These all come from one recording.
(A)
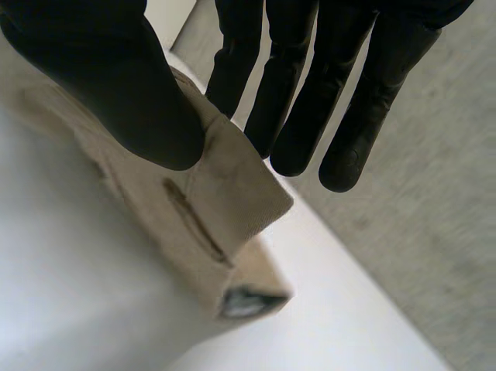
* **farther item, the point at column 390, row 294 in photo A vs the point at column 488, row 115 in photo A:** the point at column 390, row 294 in photo A
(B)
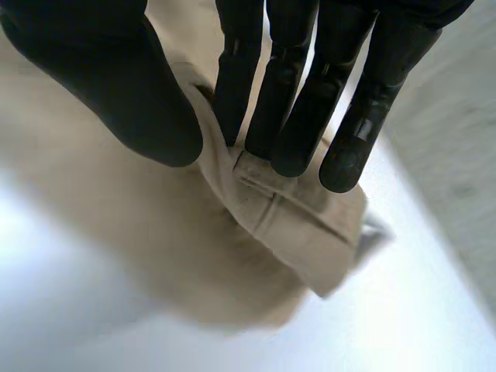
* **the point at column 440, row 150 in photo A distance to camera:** 588 millimetres
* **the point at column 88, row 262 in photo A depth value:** 302 millimetres
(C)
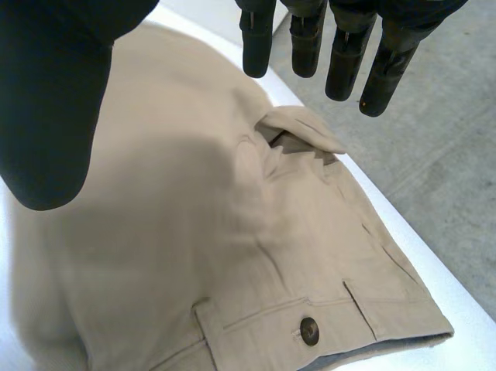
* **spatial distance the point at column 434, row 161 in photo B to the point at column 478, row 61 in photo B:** 156 millimetres
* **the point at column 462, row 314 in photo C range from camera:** 459 millimetres
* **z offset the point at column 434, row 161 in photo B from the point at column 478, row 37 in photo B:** 79 millimetres
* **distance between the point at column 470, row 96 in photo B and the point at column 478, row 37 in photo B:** 80 millimetres
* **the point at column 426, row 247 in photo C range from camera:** 585 millimetres
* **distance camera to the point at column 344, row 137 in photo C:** 730 millimetres
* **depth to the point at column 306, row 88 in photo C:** 816 millimetres
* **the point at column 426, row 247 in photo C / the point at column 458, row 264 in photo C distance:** 58 millimetres
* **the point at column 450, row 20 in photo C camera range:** 591 millimetres
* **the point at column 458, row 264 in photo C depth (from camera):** 556 millimetres
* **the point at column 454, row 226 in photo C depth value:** 565 millimetres
